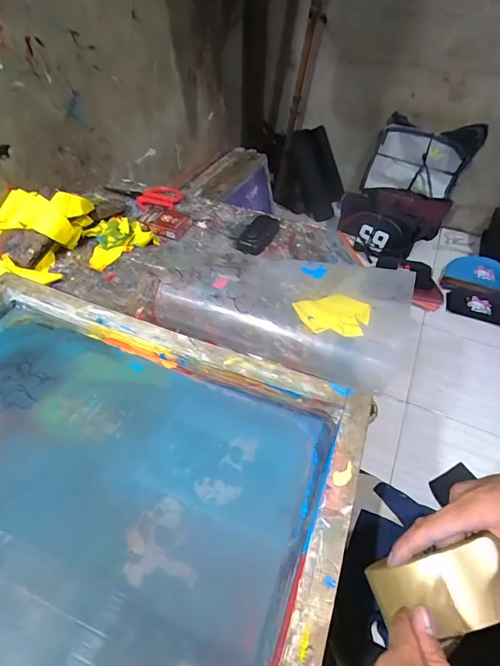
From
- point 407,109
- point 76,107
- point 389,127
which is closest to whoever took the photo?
point 76,107

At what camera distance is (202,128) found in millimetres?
1074

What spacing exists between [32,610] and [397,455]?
3.192 ft

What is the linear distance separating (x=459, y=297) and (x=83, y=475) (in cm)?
145.9

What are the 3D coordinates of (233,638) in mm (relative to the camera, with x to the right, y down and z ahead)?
(-14, 258, 312)

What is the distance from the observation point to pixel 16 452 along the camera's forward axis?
410 millimetres

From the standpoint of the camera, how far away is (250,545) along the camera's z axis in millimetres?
358

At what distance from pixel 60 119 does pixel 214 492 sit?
2.296 ft

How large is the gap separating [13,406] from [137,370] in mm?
149

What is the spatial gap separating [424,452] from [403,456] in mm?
66

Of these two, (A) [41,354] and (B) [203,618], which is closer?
(B) [203,618]

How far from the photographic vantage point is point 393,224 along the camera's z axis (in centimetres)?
151.2

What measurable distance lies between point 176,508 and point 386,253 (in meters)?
1.397

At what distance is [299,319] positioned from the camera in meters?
0.565

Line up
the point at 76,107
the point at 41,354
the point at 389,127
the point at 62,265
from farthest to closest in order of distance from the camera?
the point at 389,127 > the point at 76,107 > the point at 62,265 > the point at 41,354

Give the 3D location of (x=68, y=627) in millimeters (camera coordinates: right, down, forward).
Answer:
(-152, 246, 310)

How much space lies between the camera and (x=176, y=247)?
2.215 ft

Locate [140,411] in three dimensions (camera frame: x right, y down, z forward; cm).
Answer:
(-13.2, 9.5, 44.9)

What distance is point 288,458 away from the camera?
16.41 inches

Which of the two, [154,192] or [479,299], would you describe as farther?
[479,299]

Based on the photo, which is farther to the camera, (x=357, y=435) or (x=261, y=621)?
(x=357, y=435)

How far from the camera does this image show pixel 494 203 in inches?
64.22

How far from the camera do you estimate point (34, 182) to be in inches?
26.64
